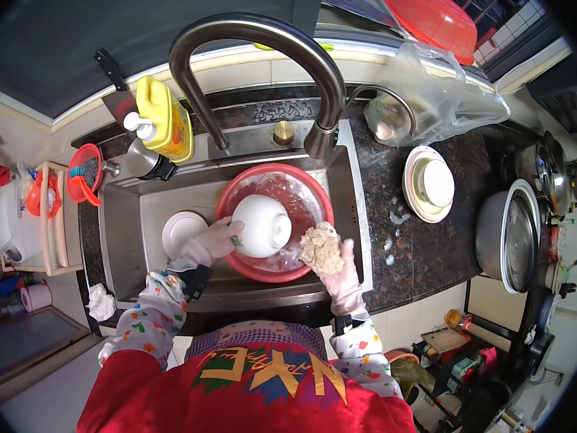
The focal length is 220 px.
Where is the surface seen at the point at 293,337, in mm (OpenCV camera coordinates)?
(12, 228, 372)

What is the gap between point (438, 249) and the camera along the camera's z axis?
1.748ft

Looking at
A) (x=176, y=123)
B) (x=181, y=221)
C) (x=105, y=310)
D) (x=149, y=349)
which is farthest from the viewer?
(x=181, y=221)

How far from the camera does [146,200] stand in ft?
2.22

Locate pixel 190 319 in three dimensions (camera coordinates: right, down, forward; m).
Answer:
(-0.247, 0.265, 0.479)

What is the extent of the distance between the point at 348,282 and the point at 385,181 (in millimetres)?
275

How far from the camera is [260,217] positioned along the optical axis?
1.535 ft

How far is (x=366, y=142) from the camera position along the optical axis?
1.749 feet

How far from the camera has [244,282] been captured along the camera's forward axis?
2.688 feet

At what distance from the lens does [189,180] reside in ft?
2.26

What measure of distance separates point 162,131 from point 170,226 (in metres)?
0.43

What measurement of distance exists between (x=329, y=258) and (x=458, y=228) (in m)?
0.47

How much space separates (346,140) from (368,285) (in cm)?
37.3

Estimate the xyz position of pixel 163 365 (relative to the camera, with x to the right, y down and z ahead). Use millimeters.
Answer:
(-183, 225, 236)

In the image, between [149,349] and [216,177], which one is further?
[216,177]

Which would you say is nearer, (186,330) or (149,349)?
(149,349)

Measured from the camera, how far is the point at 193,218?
26.87 inches

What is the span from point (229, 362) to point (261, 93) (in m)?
0.54

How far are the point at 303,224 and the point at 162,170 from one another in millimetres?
412

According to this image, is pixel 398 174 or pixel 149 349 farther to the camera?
pixel 398 174

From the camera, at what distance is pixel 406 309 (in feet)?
4.09

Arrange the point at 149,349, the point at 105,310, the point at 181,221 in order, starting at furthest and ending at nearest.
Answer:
the point at 181,221
the point at 105,310
the point at 149,349

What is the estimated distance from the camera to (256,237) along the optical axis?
46.7 centimetres
